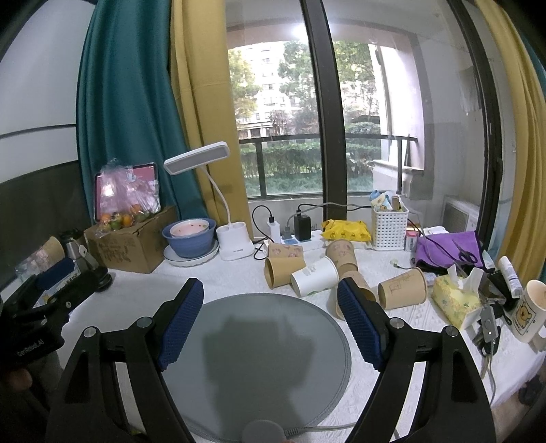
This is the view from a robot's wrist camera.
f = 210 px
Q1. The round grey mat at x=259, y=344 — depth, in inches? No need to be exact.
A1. 12in

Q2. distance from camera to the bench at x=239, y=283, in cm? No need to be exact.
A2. 48cm

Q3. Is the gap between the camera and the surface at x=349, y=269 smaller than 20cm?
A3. No

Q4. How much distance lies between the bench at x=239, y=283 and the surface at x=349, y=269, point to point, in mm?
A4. 250mm

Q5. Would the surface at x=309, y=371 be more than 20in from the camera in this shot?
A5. No

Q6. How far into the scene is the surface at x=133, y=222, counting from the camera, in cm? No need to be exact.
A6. 53cm

